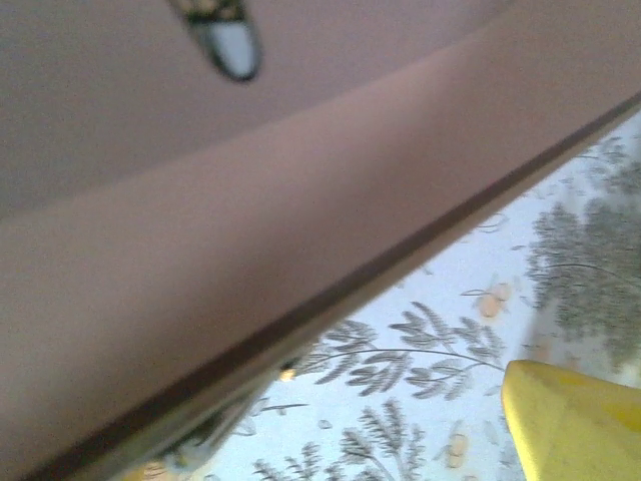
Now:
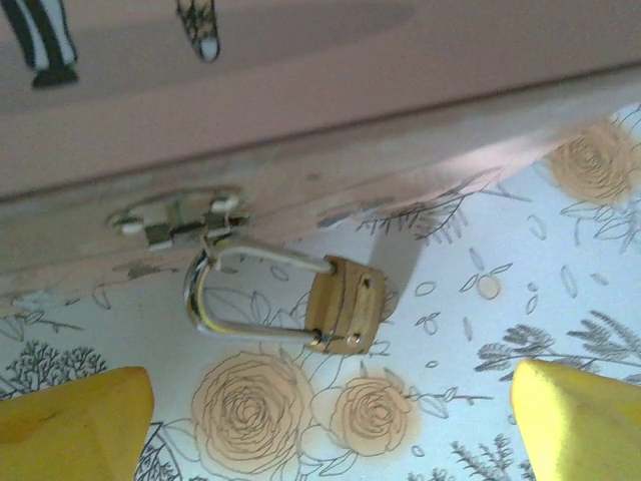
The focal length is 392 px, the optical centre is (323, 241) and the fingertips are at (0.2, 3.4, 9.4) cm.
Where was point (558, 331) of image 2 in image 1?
[381, 324]
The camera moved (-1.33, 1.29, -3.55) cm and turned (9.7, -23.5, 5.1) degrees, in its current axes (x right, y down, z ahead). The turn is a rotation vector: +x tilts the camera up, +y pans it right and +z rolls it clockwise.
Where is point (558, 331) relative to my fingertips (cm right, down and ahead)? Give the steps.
Match in image 1: (381, 324)
Lens distortion: small
With the camera's turn undone = (381, 324) rotated by (-9.7, 23.5, -5.1) degrees = (590, 404)
Shift in y = 404 - 331 = 73 px
Pixels from centre = 404 - 241 = 163 px
Depth = (focal length * move down - pixels from centre * move ahead) / shift = (392 * 1.29 - 163 * (-3.55)) / 73 = (505.68 - (-578.65)) / 73 = 1084.33 / 73 = 14.9 cm
Right of the camera = (x - centre x) * depth / focal length = (558 - 323) * 14.9 / 392 = 8.9 cm
Down from the camera = (y - centre y) * depth / focal length = (331 - 241) * 14.9 / 392 = 3.4 cm
Offset = (right, down, depth) - fingertips = (8.9, 3.4, 14.9) - (0.2, 3.4, 9.4) = (8.7, 0.0, 5.5) cm
Between the fingers? no
